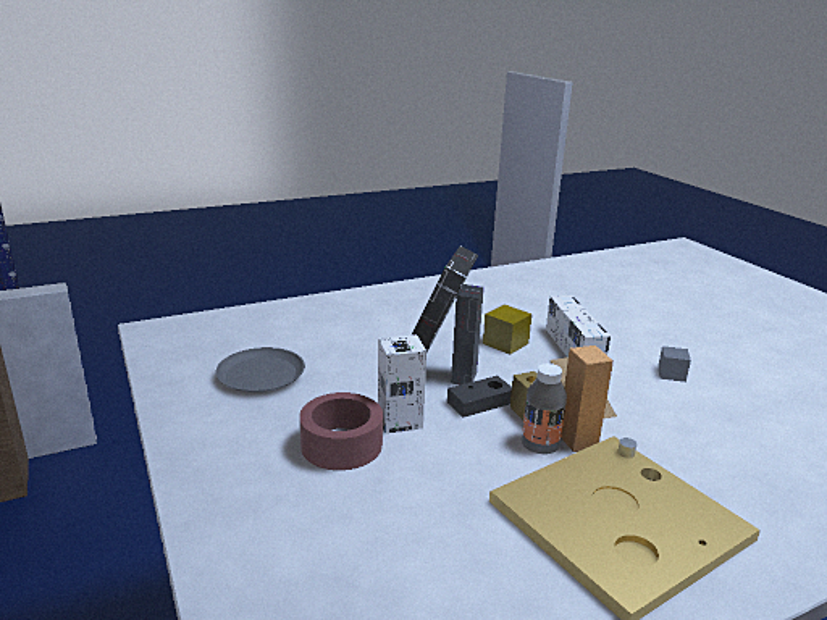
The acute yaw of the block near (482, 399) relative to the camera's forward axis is 61 deg.
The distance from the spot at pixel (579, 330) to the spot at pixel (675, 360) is 15.5 centimetres.
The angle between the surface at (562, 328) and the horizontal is 89 deg.
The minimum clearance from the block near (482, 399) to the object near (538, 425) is 7.0 centimetres.
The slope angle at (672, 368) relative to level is 90 deg.
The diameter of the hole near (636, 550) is 4.5 centimetres.
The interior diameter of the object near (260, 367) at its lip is 12.8 centimetres.
